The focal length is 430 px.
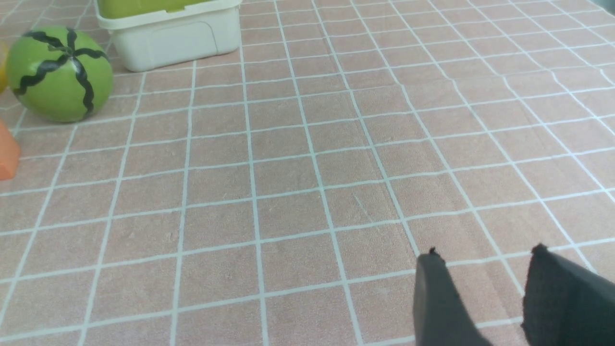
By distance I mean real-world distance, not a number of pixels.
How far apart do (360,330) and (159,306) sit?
0.118 m

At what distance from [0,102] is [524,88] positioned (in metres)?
0.509

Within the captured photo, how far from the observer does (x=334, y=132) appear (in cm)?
37.4

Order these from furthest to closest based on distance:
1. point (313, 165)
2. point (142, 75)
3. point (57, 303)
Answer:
point (142, 75) > point (313, 165) > point (57, 303)

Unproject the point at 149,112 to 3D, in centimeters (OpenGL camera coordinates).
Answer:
(-15.7, 6.5, -41.1)

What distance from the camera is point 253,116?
0.400m

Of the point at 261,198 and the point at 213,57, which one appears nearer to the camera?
the point at 261,198

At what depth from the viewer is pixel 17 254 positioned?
29.2 centimetres

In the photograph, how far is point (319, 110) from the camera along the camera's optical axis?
0.400 metres

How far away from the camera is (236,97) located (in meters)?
0.425

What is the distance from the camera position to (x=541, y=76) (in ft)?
1.371

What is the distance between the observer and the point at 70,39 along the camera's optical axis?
1.172 ft

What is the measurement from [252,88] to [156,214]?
17.8cm

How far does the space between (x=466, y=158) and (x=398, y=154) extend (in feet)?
0.167

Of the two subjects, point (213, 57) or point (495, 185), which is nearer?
point (495, 185)

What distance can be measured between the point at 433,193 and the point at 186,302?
18.0cm

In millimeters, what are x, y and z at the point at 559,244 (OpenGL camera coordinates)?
(149, -39, -270)

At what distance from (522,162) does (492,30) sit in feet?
0.760

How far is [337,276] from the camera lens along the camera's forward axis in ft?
0.877

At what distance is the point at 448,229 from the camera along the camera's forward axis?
0.285 metres

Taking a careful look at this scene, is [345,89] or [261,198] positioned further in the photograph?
[345,89]

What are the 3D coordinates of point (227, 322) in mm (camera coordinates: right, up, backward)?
(-51, -81, -249)

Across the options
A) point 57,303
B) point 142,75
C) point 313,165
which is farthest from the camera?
point 142,75
